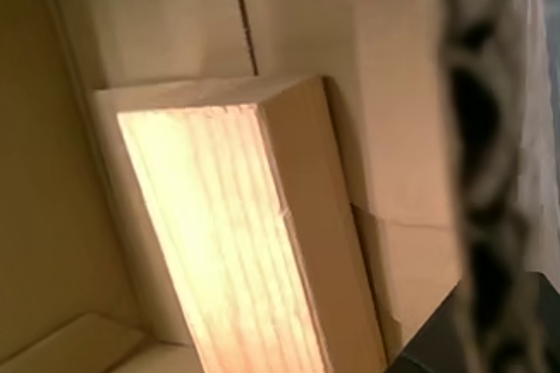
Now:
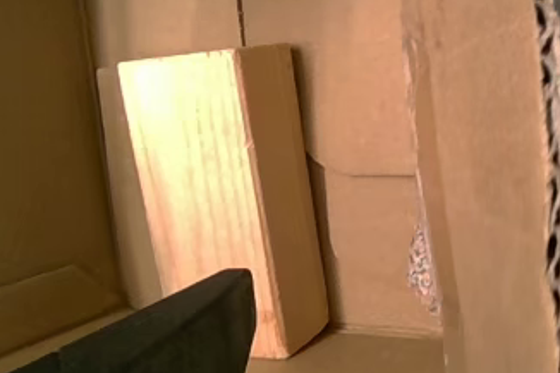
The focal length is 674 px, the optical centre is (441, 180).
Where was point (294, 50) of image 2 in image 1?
[326, 79]
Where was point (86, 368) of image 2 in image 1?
on the gripper
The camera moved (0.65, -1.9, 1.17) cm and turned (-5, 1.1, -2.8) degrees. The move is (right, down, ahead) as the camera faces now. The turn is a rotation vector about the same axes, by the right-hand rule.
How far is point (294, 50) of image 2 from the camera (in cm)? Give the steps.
Match in image 1: (326, 79)
Lens distortion: small
Corrected for the turn = (326, 79) rotated by (5, -1.1, 2.8) degrees = (317, 11)
Shift in y = 11 - 50 = -39 px
Pixels from centre = 11 - 180 = -169 px
Depth = (focal length × move down - pixels from centre × move ahead) / shift = (674 × (-1.9) - (-169) × 1.17) / (-39) = (-1280.6 - (-197.73)) / (-39) = -1082.87 / (-39) = 27.8 cm
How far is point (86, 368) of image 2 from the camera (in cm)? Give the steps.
Match in image 1: it moves with the camera, so can't triangulate
Estimated depth ≈ 7.0 cm
